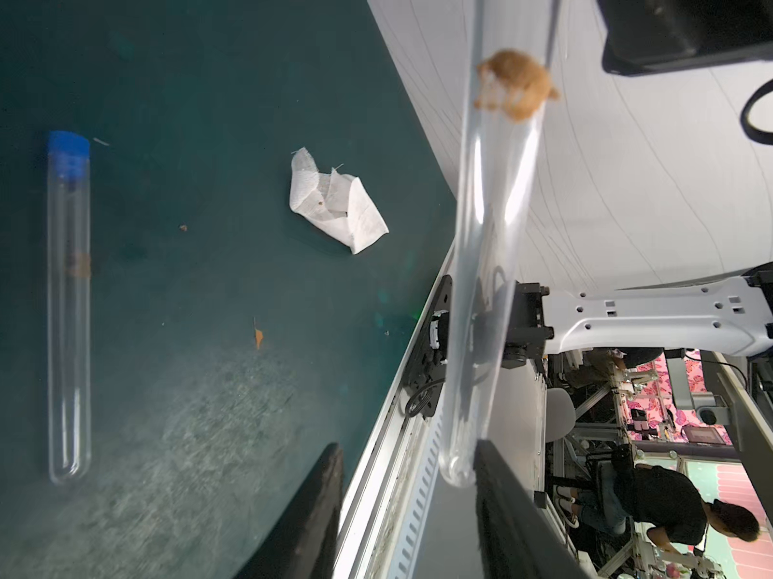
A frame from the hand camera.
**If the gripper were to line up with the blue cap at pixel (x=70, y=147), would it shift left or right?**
left

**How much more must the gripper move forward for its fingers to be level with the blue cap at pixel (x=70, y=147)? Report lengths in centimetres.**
11.2 centimetres

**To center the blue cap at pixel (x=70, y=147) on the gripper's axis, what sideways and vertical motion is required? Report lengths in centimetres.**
left by 17.0 centimetres and up by 6.9 centimetres

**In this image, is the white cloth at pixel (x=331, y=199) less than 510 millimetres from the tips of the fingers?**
yes

